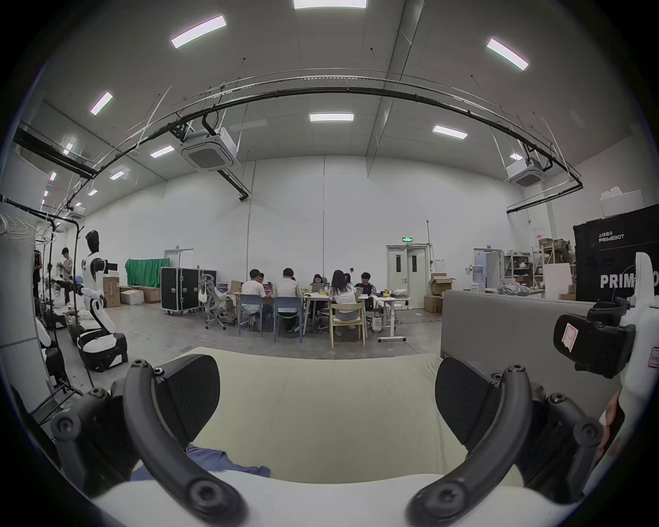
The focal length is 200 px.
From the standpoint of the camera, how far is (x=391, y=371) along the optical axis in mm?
1117

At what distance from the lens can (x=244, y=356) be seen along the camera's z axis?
4.391 ft

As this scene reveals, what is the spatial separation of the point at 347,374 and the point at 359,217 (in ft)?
18.619

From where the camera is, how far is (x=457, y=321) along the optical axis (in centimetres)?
109.5

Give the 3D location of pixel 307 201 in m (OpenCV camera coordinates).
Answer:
(-0.742, -2.099, 6.299)

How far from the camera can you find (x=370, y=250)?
616.8 cm

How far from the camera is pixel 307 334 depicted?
11.980 ft

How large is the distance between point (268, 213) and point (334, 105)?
3.995 metres

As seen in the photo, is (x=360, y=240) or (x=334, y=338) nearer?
(x=334, y=338)

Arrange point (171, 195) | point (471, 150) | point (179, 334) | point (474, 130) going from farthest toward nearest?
point (171, 195)
point (471, 150)
point (474, 130)
point (179, 334)

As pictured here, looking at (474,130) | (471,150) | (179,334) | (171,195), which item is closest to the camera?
(179,334)

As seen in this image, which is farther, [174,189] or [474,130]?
[174,189]

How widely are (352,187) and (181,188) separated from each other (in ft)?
23.382

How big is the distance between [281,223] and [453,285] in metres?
6.393

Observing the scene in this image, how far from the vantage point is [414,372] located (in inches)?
41.70

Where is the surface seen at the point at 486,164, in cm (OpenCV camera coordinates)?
(647.3, -411.0, 560.8)

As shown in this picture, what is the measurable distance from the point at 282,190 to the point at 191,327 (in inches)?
200.39

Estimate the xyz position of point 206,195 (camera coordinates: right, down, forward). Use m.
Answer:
(-4.819, -2.714, 6.332)

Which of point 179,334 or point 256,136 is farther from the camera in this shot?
point 256,136

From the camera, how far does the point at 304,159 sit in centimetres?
643.4

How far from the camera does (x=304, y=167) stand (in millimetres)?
6405

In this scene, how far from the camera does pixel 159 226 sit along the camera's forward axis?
6.214 metres

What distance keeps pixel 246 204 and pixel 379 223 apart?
4658 millimetres
